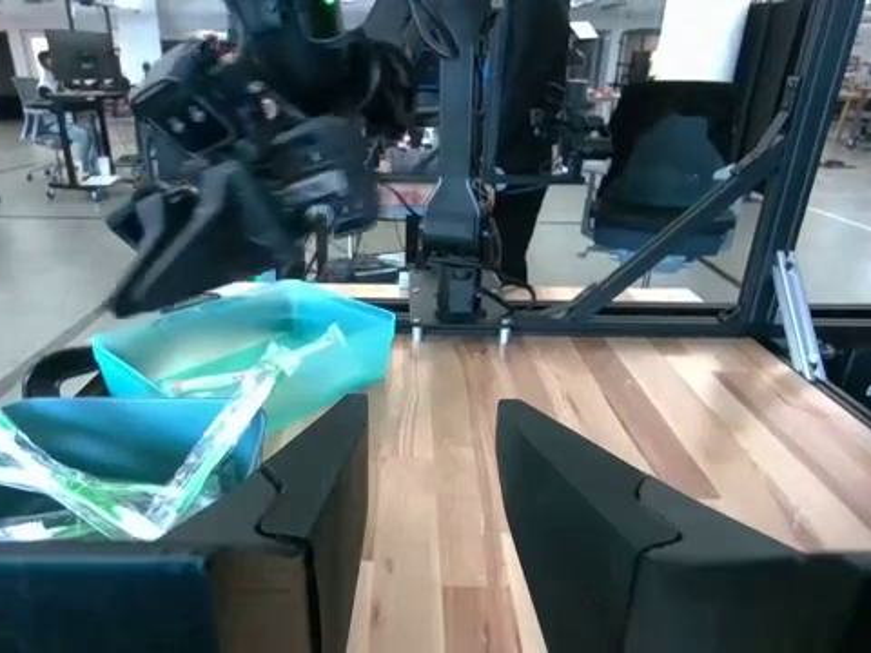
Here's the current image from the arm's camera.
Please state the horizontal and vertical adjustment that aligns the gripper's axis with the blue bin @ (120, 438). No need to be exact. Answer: Left by 0.21 meters, down by 0.17 meters.
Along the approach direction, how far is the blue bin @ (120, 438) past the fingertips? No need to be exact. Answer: Approximately 0.29 meters.
